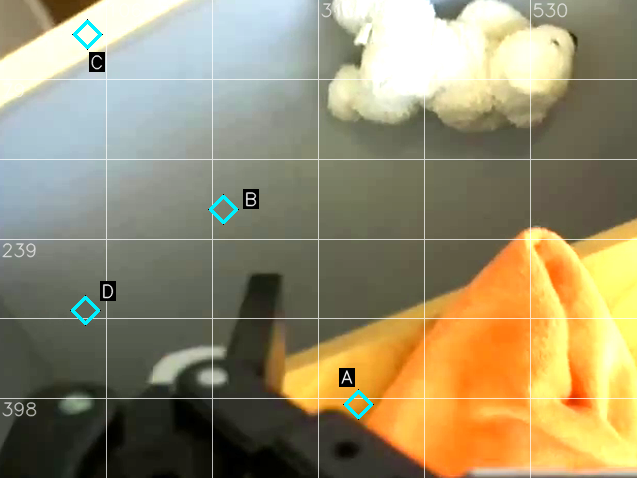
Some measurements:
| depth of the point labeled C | 482 millimetres |
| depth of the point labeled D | 791 millimetres |
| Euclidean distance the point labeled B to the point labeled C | 262 millimetres |
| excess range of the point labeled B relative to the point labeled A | 237 millimetres |
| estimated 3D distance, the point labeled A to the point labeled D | 410 millimetres |
